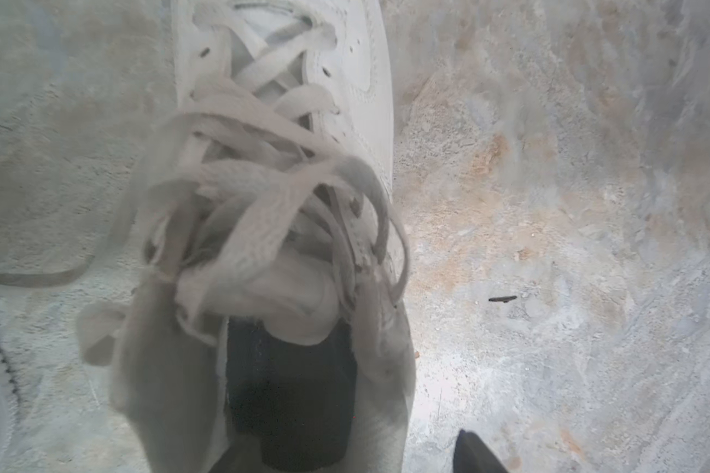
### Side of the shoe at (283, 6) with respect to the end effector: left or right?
left

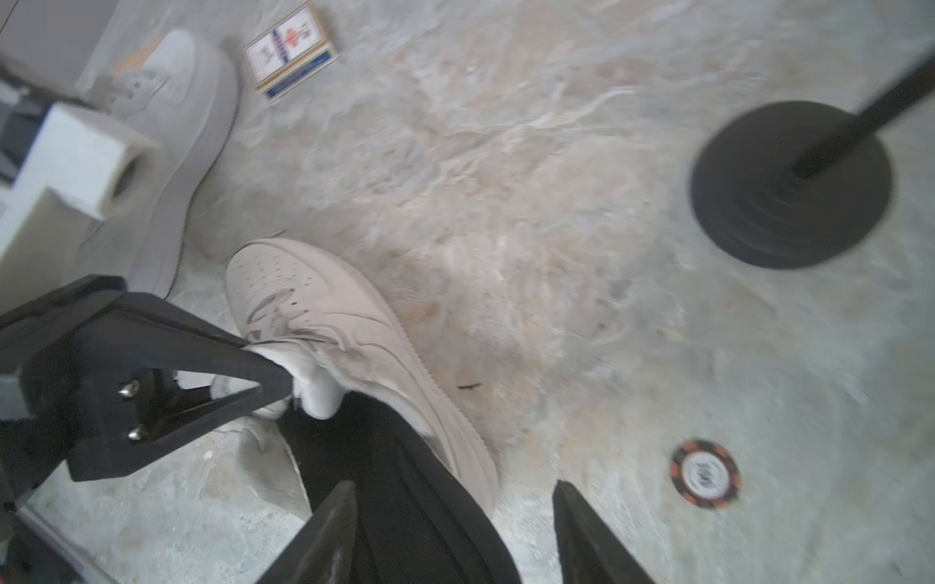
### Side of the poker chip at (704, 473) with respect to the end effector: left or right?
right

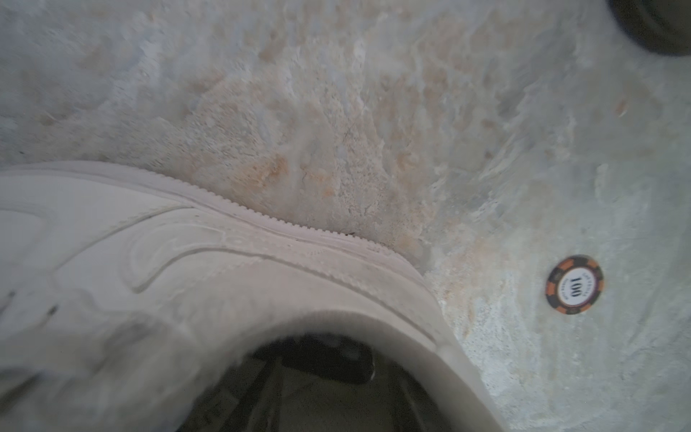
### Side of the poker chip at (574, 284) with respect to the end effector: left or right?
right

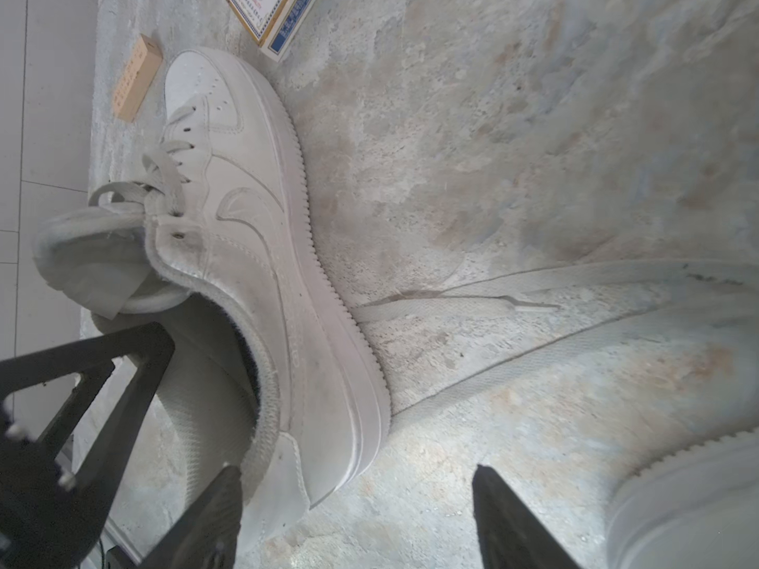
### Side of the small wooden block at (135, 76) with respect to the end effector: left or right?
left

